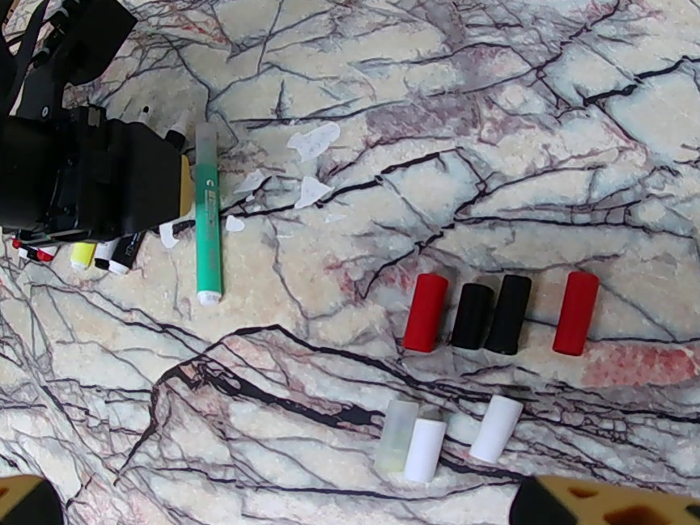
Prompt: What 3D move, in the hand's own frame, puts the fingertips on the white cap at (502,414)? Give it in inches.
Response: 4 inches right, 4 inches down, 4 inches forward

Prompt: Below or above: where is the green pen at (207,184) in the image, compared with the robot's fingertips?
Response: above

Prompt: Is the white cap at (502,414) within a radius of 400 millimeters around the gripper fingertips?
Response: yes

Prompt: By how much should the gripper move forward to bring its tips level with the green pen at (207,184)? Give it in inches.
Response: 11 inches

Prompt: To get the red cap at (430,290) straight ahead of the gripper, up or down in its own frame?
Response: down

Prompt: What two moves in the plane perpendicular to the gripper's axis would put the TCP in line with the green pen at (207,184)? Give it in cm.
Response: 6 centimeters left, 7 centimeters down

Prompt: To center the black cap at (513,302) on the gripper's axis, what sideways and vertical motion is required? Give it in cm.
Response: 10 centimeters right, 6 centimeters down

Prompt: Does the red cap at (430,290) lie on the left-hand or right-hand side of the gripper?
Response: right

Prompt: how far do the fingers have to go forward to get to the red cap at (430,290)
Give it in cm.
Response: 16 centimeters

